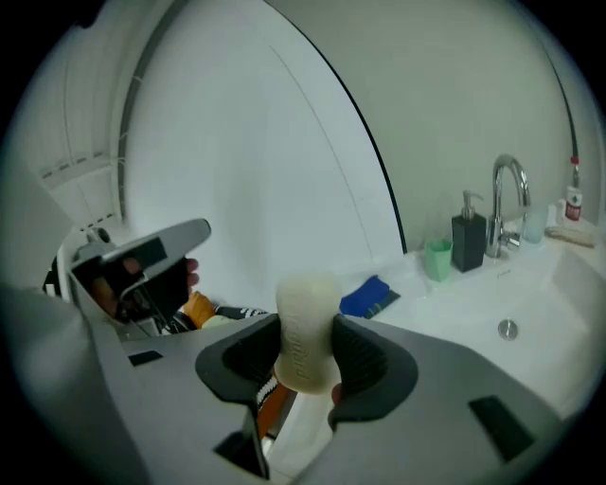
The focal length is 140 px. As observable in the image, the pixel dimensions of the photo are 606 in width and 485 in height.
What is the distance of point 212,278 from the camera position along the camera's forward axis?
3.059 ft

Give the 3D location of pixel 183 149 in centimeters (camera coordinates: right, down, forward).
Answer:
(-61.1, -47.4, 51.9)

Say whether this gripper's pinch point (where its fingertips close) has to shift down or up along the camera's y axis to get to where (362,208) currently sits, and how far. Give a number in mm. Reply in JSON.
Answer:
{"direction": "up", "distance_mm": 151}

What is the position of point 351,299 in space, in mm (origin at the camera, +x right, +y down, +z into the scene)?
(137, 164, 385)

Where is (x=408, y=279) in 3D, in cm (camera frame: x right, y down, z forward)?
(31.0, 11.0, 36.4)

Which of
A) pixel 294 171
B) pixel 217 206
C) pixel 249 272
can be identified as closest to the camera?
pixel 294 171

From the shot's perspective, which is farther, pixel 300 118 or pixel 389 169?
pixel 389 169

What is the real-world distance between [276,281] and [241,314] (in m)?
0.459

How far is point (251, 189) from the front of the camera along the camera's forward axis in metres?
0.492

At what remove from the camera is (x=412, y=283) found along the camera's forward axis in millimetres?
348

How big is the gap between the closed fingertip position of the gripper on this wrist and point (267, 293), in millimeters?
697

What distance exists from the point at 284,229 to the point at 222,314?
0.975 meters

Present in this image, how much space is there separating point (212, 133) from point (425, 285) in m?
0.907

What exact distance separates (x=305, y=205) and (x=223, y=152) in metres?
0.388

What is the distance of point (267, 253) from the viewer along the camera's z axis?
60.2cm

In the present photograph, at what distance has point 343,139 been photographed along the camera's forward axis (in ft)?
1.062

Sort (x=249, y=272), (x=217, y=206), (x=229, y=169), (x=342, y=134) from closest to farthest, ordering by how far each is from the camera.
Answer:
(x=342, y=134) < (x=229, y=169) < (x=217, y=206) < (x=249, y=272)

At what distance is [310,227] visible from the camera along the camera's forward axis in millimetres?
477

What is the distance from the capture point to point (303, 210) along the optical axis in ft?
1.501

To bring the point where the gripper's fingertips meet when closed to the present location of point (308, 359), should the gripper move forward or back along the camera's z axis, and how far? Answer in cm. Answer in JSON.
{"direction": "back", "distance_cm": 2.1}

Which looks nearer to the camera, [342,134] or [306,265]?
[342,134]

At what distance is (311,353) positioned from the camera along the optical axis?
0.085m

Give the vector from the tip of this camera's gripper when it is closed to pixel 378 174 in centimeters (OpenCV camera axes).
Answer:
(20.4, -23.4, 22.9)

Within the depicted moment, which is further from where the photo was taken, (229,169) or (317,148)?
(229,169)

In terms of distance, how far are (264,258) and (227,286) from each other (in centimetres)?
49.3

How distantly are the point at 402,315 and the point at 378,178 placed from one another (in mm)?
361

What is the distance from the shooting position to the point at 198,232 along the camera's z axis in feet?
0.427
